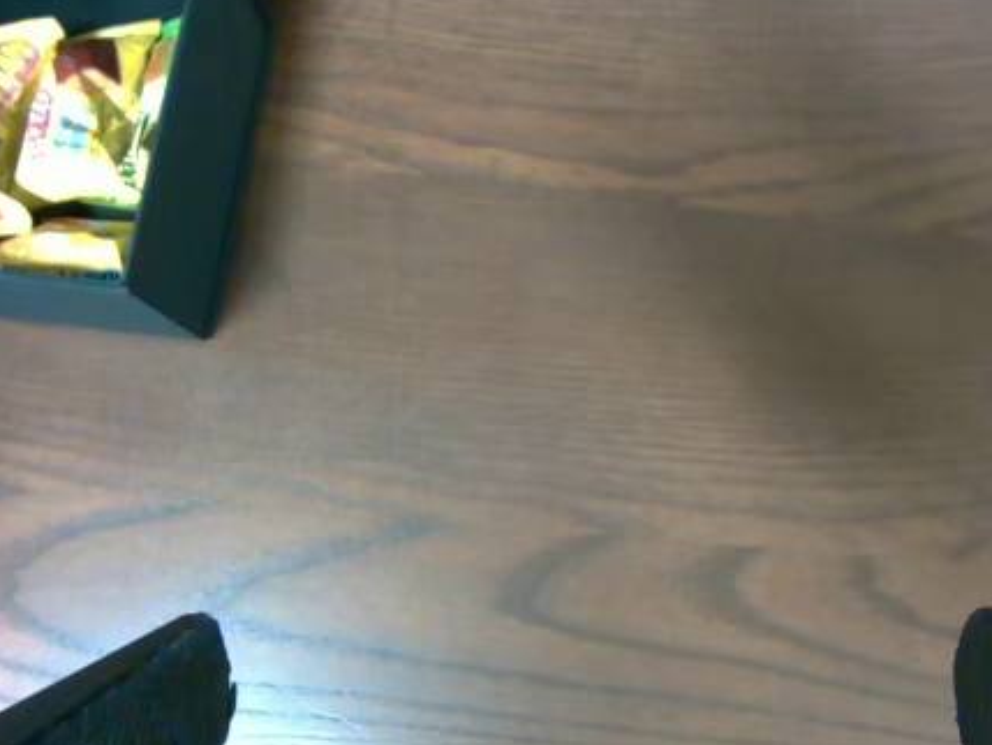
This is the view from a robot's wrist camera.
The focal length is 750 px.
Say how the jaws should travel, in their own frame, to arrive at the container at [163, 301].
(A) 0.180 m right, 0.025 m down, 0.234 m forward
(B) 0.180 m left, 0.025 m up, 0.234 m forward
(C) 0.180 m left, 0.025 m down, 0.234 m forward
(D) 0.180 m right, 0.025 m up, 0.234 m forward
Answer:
C
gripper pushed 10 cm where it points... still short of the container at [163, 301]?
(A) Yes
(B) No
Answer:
A
